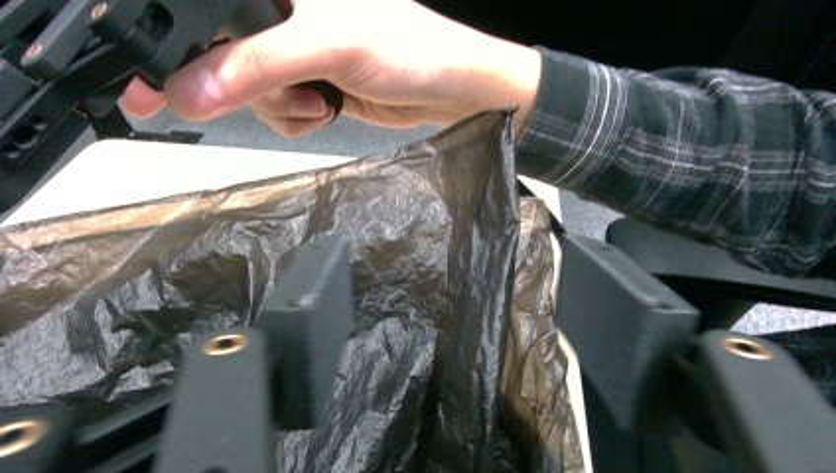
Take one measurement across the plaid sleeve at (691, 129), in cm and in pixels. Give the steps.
True size ≈ 9.9 cm
Opposite edges: (669, 228), (705, 70)
Size in the image = √((705 - 669)² + (228 - 70)²) = 162 px
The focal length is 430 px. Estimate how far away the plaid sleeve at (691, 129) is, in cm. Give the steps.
Depth = focal length · true size / size in the image = 430 · 9.9 / 162 = 26.3 cm
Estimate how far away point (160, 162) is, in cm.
52.4
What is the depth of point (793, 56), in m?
1.137
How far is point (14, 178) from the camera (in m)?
0.120
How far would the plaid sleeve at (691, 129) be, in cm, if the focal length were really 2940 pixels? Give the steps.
Depth = focal length · true size / size in the image = 2940 · 9.9 / 162 = 179.7 cm
